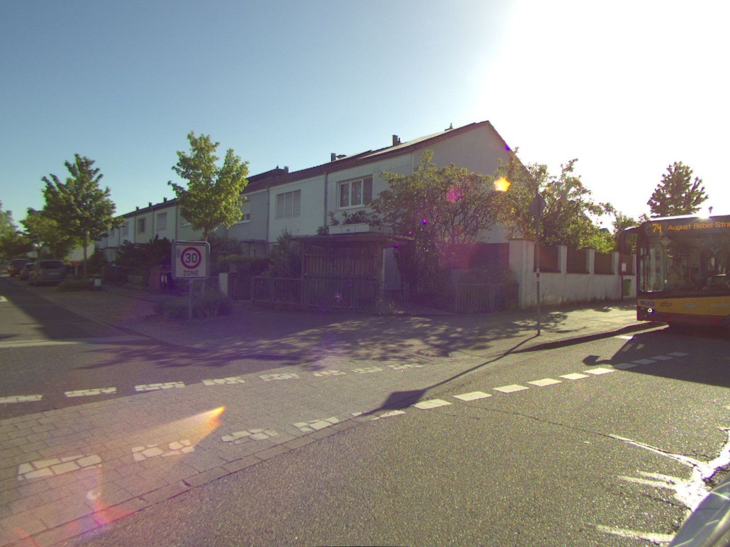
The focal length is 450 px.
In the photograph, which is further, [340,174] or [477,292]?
[340,174]

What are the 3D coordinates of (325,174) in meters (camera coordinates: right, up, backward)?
(-1.99, 4.85, -22.97)

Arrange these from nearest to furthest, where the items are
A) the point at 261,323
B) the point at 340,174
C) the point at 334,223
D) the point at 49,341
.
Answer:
the point at 49,341, the point at 261,323, the point at 334,223, the point at 340,174

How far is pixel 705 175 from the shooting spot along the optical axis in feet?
127

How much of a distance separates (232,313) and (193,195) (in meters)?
3.44

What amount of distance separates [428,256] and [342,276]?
3.21 metres

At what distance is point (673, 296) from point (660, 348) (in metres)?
2.93

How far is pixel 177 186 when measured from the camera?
12.7 m

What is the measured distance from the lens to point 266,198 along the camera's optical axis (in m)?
27.9

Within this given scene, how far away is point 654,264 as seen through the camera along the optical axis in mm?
13045

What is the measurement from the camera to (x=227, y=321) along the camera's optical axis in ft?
38.1

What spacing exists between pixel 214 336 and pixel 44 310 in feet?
33.1

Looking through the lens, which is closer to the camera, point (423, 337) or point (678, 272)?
point (423, 337)

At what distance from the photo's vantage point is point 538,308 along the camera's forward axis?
14908 millimetres

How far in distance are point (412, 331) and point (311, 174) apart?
15676 millimetres

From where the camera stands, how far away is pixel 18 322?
37.9 ft

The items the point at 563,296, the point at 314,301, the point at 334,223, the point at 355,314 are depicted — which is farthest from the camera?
the point at 334,223

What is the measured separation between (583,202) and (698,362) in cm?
1041

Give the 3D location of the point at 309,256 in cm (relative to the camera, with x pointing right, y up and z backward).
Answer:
(-178, 51, -1435)

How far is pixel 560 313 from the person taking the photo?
13.9m

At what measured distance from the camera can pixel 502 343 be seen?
29.7 ft

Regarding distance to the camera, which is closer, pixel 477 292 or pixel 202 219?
pixel 202 219

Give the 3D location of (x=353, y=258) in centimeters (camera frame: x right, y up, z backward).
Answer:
(-35, 44, -1376)
